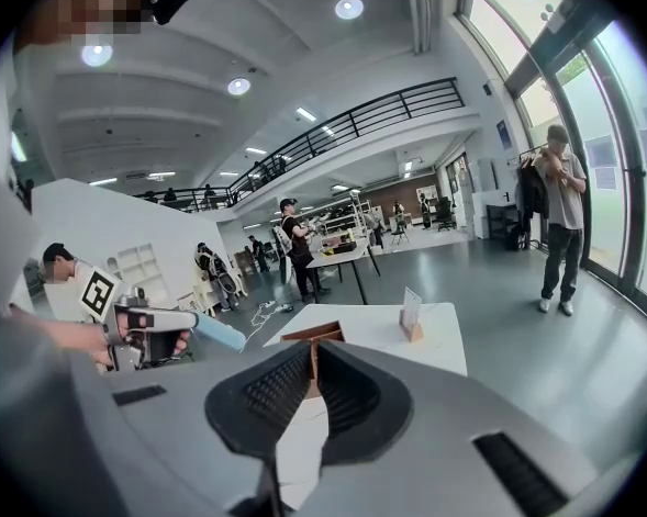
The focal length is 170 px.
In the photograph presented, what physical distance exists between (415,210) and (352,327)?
5.610 meters

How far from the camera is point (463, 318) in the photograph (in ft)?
4.236

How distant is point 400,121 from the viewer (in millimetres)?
2845

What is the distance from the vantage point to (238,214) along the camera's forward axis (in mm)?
5411

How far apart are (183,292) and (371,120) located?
18.475ft

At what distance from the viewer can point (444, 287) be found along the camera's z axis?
6.228 feet

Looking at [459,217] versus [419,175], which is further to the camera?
[419,175]

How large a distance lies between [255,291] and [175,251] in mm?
2101

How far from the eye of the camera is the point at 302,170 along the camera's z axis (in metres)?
3.950

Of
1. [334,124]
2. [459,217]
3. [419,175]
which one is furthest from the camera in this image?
[419,175]

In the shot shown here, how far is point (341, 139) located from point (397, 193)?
259.5cm

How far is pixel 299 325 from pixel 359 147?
3.892 m

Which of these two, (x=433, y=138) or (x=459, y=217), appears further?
(x=459, y=217)

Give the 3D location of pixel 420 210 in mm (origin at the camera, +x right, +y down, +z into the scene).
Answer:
(3188, -1599, 4958)

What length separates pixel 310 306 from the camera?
2.917 feet

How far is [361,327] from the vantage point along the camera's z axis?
59.4cm

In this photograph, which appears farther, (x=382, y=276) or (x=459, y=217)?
(x=459, y=217)

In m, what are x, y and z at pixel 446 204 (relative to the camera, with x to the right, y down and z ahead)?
(4.007, -1.760, 4.598)

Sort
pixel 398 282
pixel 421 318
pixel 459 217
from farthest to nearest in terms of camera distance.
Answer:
pixel 459 217
pixel 398 282
pixel 421 318

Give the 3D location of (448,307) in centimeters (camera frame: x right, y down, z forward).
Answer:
(46.4, 18.1, 51.9)

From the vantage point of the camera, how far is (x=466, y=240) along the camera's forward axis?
317.0 centimetres

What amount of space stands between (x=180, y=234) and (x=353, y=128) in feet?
15.479

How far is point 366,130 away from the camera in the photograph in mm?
3294
